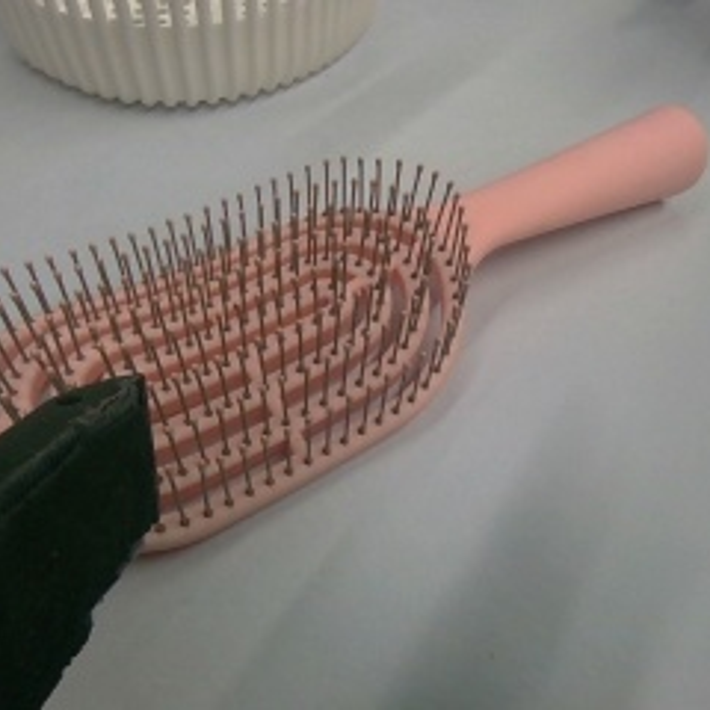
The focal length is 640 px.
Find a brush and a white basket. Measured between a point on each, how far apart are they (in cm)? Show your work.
Brush: pixel (279, 303), depth: about 16.4 cm
White basket: pixel (173, 51), depth: about 20.4 cm
Difference in the image plane: about 9.4 cm
Depth difference = 20.4 - 16.4 = 4.0 cm
Distance = sqrt(difference in the image plane^2 + depth difference^2) = sqrt(9.4^2 + 4.0^2) = 10.2 cm
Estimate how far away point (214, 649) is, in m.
0.128
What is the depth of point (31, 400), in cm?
13.8
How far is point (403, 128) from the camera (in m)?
0.240
